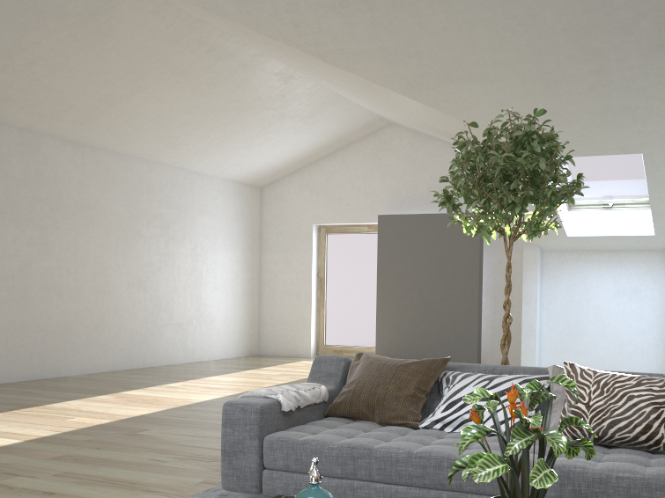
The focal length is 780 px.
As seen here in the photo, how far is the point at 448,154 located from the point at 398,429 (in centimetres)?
869

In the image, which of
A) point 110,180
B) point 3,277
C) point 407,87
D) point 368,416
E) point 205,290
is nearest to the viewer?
point 368,416

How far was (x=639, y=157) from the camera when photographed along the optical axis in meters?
8.40

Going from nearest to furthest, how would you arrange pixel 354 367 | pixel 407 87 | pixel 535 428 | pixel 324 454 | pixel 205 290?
pixel 535 428, pixel 324 454, pixel 354 367, pixel 407 87, pixel 205 290

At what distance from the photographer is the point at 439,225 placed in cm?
1140

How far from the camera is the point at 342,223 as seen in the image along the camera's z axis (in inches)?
492

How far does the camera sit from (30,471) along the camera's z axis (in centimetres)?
444

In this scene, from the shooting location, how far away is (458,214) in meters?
4.14

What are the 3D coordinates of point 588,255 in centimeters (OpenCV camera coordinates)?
(330, 8, 985)

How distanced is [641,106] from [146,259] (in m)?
6.61

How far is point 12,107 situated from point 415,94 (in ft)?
13.7

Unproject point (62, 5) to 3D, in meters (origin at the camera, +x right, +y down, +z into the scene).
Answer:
(-2.31, -2.08, 7.18)

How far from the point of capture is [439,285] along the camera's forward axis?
11.3 meters

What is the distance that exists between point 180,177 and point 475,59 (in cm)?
565

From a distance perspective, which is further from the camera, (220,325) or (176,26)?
(220,325)

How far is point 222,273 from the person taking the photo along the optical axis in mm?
12207

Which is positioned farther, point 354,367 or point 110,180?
point 110,180

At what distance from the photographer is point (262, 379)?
9.26 metres

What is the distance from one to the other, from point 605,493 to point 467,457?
37.8 inches

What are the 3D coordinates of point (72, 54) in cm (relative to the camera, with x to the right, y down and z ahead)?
(-247, -185, 794)

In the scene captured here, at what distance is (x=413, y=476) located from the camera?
300 centimetres

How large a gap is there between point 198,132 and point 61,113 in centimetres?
193
